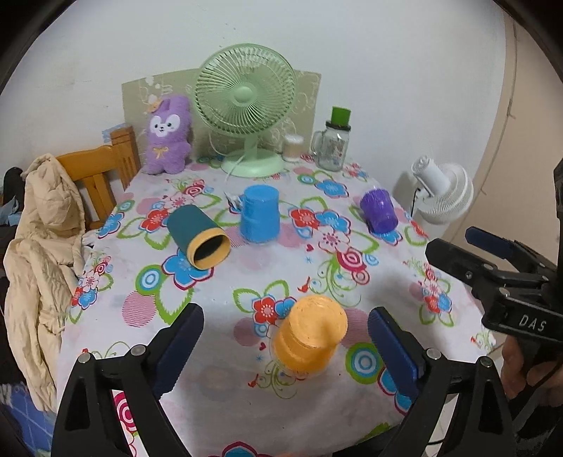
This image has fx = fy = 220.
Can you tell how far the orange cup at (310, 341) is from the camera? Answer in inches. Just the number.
6
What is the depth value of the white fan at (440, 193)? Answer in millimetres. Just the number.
669
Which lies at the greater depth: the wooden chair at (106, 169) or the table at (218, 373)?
wooden chair
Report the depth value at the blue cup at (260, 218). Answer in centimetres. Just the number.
32
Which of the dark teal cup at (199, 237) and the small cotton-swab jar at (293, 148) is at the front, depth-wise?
dark teal cup
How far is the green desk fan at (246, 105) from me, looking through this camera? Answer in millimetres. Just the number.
360
